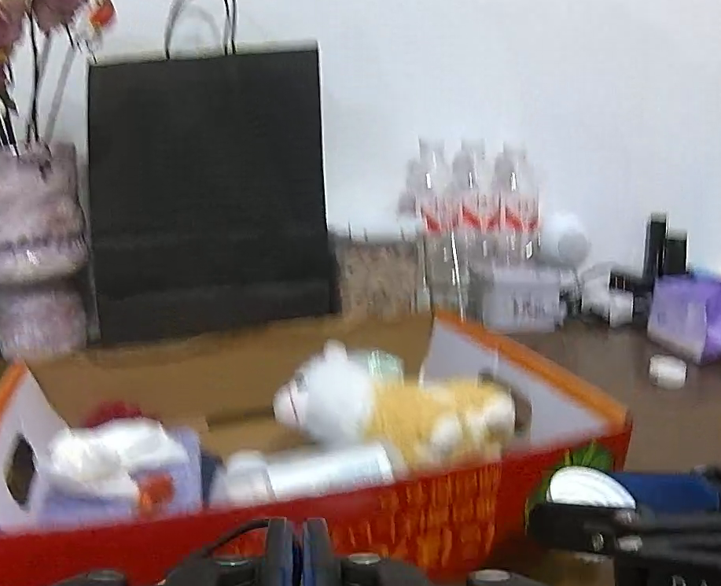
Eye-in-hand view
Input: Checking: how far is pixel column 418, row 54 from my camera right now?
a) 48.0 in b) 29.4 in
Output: b) 29.4 in
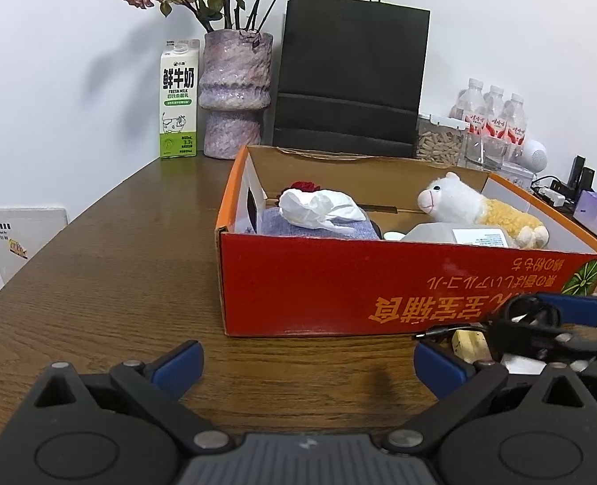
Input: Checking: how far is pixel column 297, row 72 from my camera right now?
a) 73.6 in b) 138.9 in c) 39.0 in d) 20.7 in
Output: d) 20.7 in
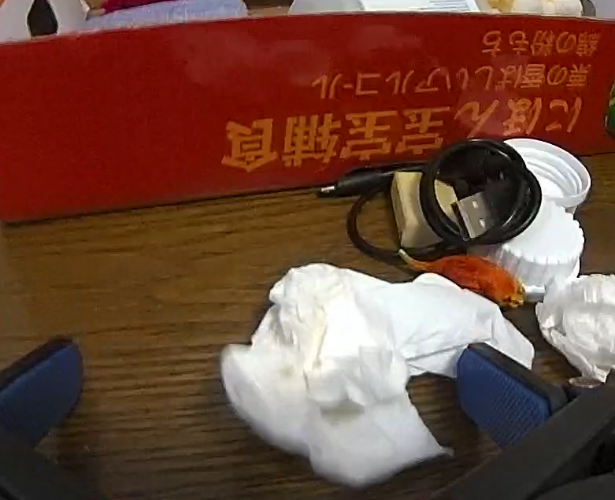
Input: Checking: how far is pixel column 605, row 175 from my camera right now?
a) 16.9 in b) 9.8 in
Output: b) 9.8 in
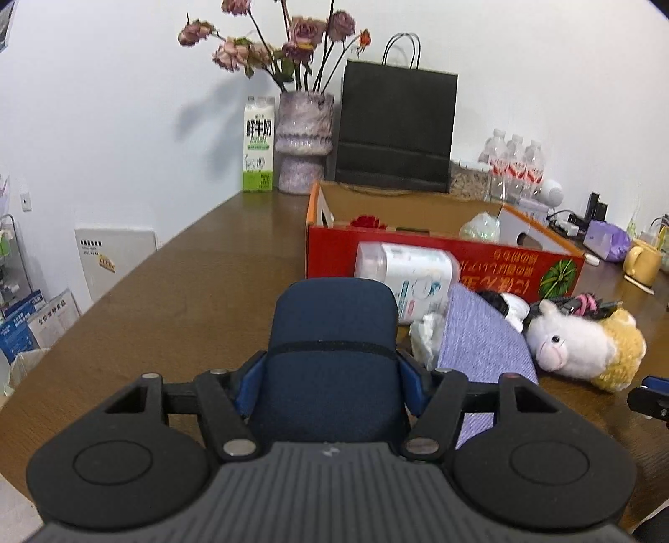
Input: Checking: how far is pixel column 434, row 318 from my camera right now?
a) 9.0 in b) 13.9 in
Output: a) 9.0 in
